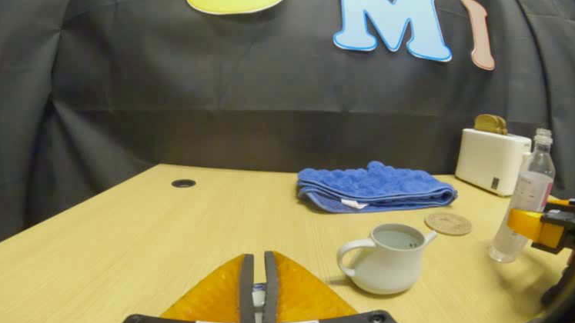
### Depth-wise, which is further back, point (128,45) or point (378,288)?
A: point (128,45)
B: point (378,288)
A: point (128,45)

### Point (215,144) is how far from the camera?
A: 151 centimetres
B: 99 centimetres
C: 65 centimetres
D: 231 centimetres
C: 65 centimetres

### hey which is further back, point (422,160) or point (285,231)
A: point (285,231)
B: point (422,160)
B: point (422,160)

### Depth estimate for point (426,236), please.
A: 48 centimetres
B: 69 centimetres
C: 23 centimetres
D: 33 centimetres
C: 23 centimetres

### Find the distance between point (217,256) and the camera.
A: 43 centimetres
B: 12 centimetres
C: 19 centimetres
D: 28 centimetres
D: 28 centimetres

